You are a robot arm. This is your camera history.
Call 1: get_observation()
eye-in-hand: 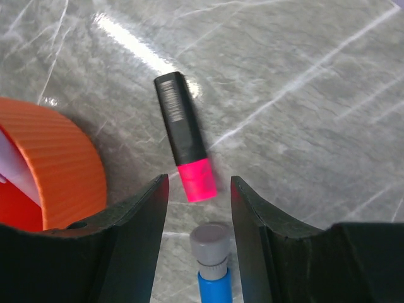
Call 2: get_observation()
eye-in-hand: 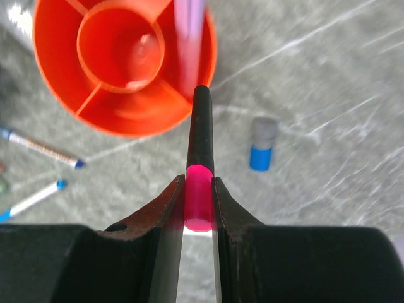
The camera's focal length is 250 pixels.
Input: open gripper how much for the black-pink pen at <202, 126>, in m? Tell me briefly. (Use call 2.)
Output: The width of the black-pink pen at <202, 126> is 0.016 m.
